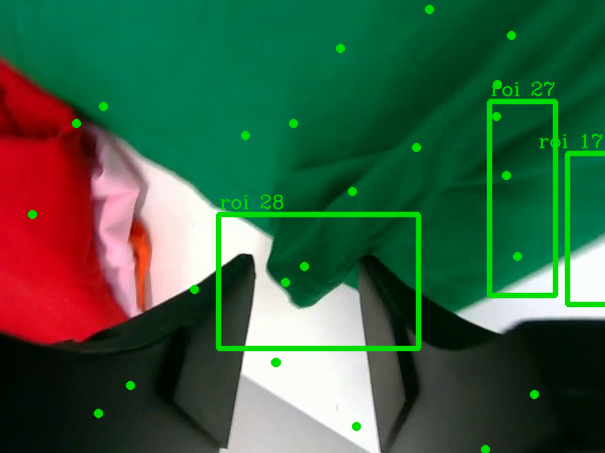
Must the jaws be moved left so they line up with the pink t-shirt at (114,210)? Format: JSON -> {"estimate": true}
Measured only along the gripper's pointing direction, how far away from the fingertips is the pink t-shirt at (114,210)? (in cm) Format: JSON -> {"estimate_cm": 6.5}
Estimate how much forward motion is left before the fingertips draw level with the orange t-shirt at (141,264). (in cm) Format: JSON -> {"estimate_cm": 7.0}
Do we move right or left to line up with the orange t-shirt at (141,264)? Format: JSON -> {"estimate": "left"}
